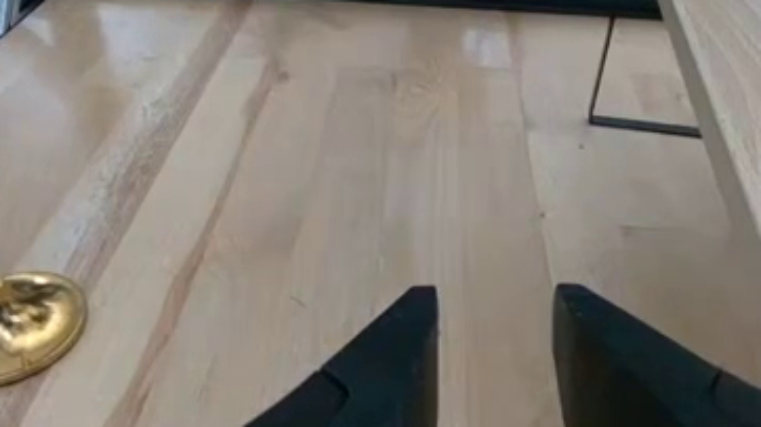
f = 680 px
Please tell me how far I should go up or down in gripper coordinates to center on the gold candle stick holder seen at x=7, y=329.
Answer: Down: 10.7 centimeters
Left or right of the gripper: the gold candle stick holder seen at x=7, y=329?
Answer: Left
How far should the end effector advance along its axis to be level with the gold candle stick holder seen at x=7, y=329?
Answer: About 16.8 centimeters
